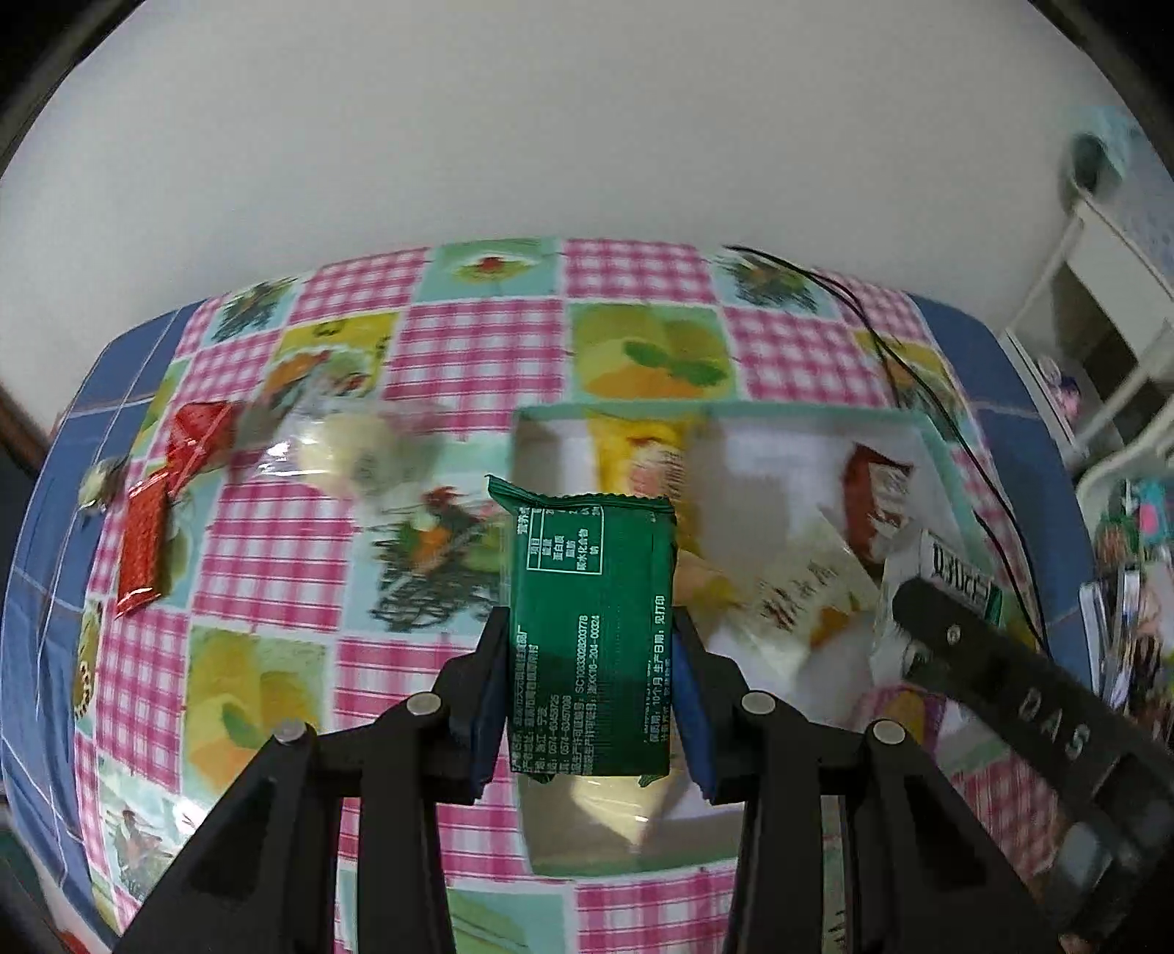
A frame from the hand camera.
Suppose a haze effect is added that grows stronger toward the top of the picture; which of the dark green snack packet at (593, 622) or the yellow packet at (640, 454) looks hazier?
The yellow packet.
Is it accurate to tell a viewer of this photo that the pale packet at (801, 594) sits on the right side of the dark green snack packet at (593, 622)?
Yes.
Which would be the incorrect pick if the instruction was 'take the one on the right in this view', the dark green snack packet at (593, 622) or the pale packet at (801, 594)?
The dark green snack packet.
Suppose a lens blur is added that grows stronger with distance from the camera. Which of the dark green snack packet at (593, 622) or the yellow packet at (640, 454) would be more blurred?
The yellow packet.
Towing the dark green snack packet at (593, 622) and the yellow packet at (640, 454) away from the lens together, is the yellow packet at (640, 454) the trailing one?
No.
